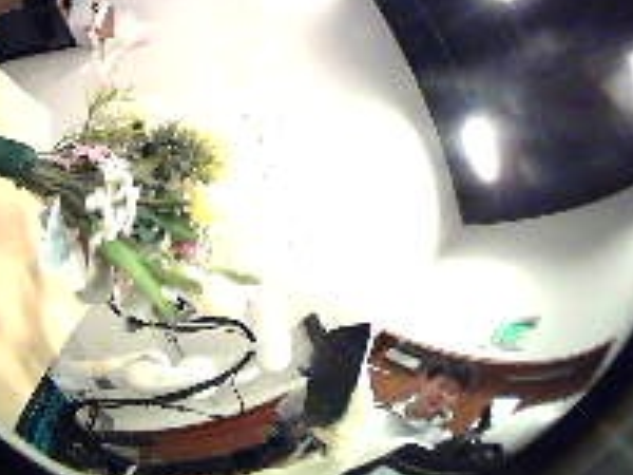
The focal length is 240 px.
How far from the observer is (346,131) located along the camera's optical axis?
5.824ft

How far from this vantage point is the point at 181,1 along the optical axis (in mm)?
898

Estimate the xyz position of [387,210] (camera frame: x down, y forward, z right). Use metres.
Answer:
(-0.188, 2.068, 0.581)

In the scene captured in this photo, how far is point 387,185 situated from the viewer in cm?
205.3

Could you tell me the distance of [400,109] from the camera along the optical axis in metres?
2.127

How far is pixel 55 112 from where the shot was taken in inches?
29.19

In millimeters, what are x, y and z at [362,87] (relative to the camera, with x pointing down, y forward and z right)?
(-1243, 1842, 461)

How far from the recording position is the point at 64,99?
0.747 meters

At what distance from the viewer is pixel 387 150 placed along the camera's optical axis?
204.0cm

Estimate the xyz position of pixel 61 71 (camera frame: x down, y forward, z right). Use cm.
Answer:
(-70.8, 67.1, -149.6)

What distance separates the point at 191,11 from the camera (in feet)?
3.140

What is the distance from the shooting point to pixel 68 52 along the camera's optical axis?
64.5cm
